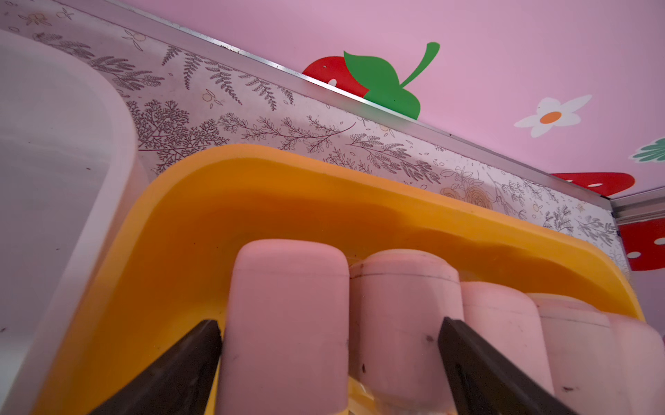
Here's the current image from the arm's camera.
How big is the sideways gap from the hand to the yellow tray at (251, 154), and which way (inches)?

Compared with the fingertips, the yellow tray at (251, 154) sits off to the side by 1.6 inches left.

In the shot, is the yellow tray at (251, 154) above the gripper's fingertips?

Yes.

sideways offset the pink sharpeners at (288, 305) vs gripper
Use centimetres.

The off-center distance of the pink sharpeners at (288, 305) from the gripper centerline is 1.5 centimetres left.

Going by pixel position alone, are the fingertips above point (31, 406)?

Yes.

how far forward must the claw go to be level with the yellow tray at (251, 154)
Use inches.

The along-axis distance from the fingertips to the yellow tray at (251, 154) works out to 2.3 inches.

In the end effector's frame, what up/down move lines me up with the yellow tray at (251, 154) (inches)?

For the arm to point straight at the yellow tray at (251, 154), its up/down shift in the end effector's frame is 2.1 inches up.

